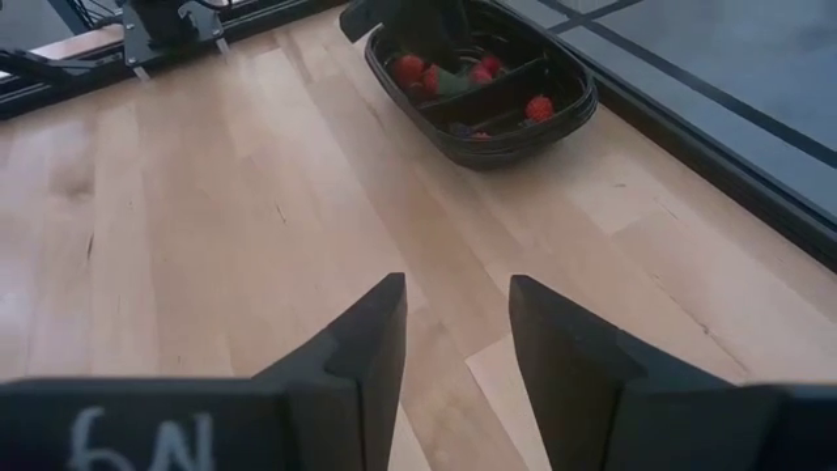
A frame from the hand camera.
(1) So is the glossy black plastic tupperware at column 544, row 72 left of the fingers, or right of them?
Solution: Right
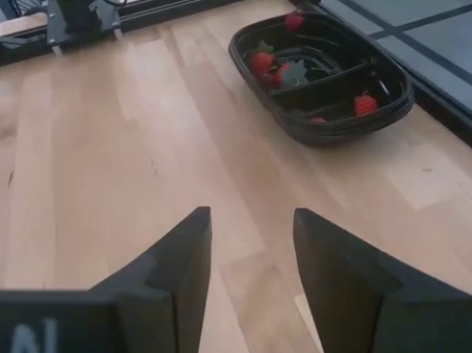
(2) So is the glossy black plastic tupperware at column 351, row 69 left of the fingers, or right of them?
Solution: Right
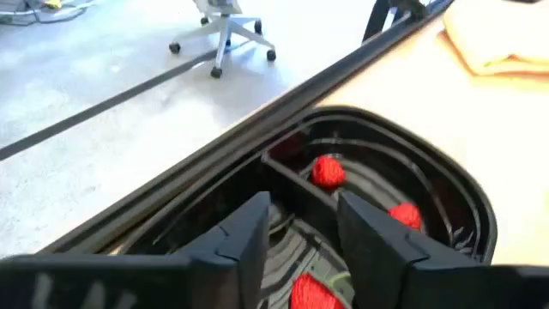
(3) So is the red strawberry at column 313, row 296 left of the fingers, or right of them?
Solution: Right
